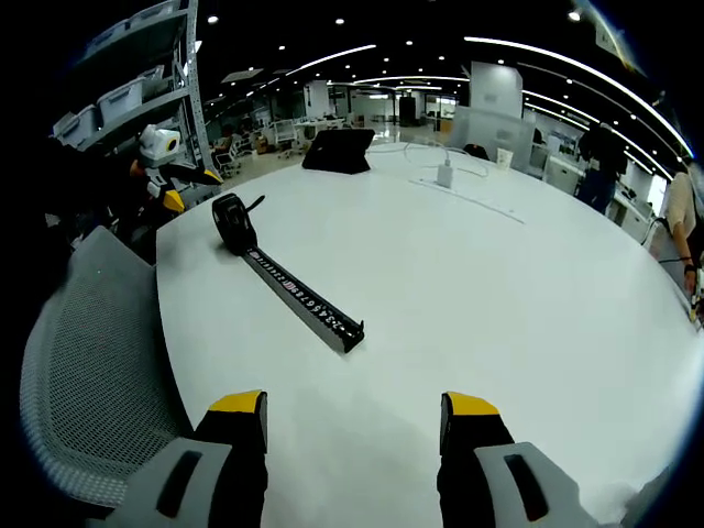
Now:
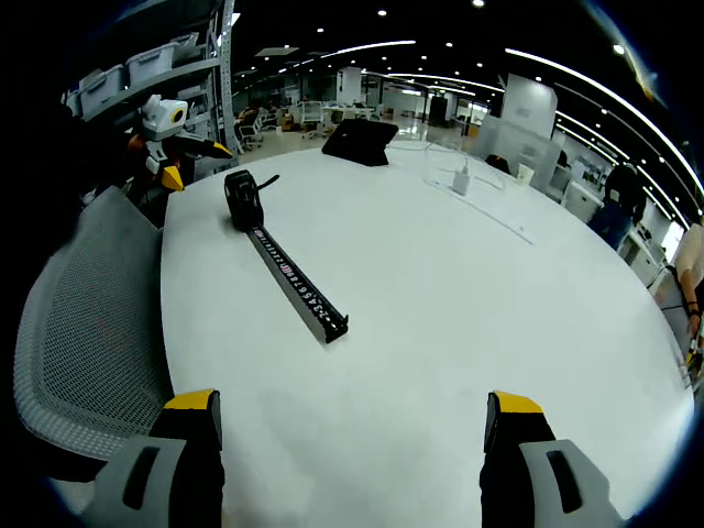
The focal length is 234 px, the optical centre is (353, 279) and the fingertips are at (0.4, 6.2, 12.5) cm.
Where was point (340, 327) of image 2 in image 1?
[357, 334]
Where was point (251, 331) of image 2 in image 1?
[264, 352]
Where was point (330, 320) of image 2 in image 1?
[345, 329]
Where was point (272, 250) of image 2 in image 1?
[271, 269]
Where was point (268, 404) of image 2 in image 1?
[291, 418]
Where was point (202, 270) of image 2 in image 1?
[203, 298]
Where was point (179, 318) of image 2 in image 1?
[186, 349]
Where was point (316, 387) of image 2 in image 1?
[341, 398]
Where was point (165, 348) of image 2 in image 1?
[175, 381]
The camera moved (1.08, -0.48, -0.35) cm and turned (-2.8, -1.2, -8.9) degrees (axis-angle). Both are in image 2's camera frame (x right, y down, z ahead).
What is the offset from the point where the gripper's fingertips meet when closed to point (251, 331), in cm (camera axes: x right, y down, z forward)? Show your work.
Same point in image 1: (264, 352)
Lens distortion: small
With the camera's turn undone = (264, 352) rotated by (2.8, 1.2, 8.9) degrees = (262, 325)
Parallax in x = 262 - 251 = 11 px
Pixels from centre = 262 - 353 = -91 px
Depth = (focal length * move right - pixels from centre * move ahead) / parallax = (234 * 1.08 - (-91) * (-0.35)) / 11 = (252.72 - 31.85) / 11 = 220.87 / 11 = 20.1 cm
Right of the camera: about -9.6 cm
Down from the camera: about 4.9 cm
From the fingertips = (right, down, depth) - fingertips = (-9.6, 4.9, 20.1) - (0.4, 6.2, 12.5) = (-10.0, -1.3, 7.6) cm
Would the fingertips close on that exact spot? no
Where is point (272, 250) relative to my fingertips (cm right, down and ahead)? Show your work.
Same point in image 1: (271, 269)
Lens distortion: small
With the camera's turn undone = (271, 269) rotated by (2.8, 1.2, 8.9) degrees = (279, 245)
Parallax in x = 279 - 272 = 7 px, too small to triangulate
Depth: about 28.5 cm
Right of the camera: about -10.4 cm
Down from the camera: about -3.7 cm
From the fingertips = (right, down, depth) - fingertips = (-10.4, -3.7, 28.5) - (0.4, 6.2, 12.5) = (-10.8, -9.9, 16.0) cm
Would the fingertips close on that exact spot? no
